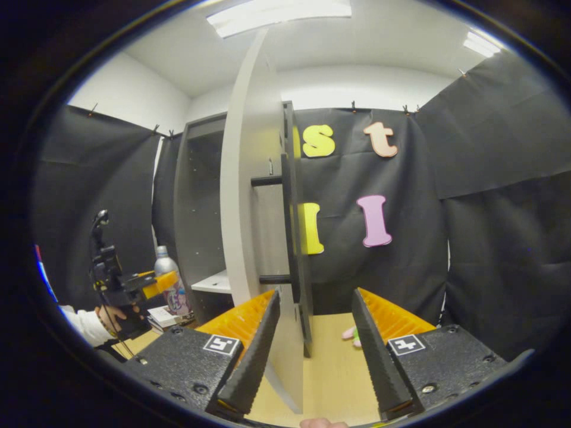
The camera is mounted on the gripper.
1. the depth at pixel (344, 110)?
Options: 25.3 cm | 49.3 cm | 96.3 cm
96.3 cm
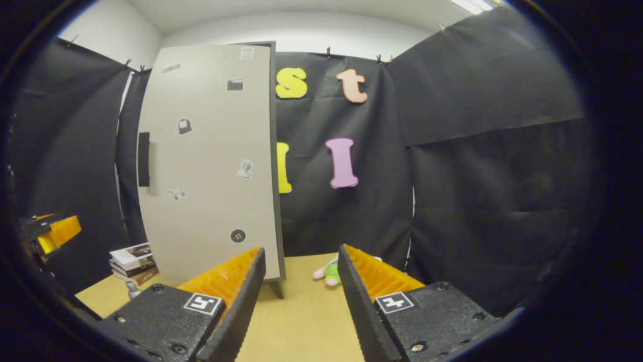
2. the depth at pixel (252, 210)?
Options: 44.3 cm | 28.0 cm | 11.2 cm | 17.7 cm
44.3 cm
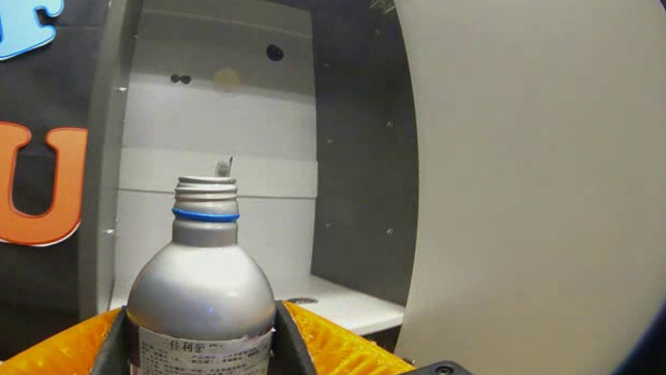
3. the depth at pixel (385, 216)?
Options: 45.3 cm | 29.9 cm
45.3 cm
